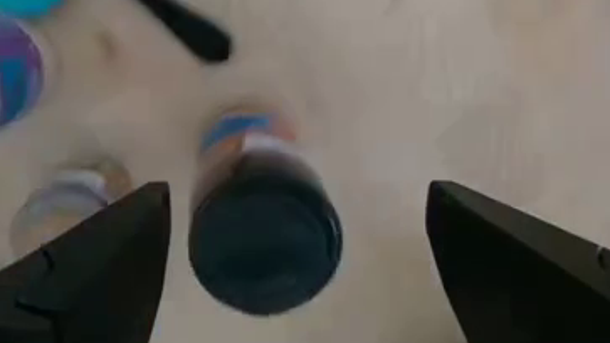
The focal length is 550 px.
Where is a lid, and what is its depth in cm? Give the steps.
Location: (266, 239)
Opposite edges: (199, 209), (331, 275)
Size in pixels = √((331 − 199)² + (275 − 209)²) = 148 px
Physical size ≈ 3.9 cm
Distance = focal length × physical size / size in pixels = 550 × 3.9 / 148 = 14.5 cm
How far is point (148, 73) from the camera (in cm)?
24.4
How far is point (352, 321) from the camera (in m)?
0.276
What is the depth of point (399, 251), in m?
0.268
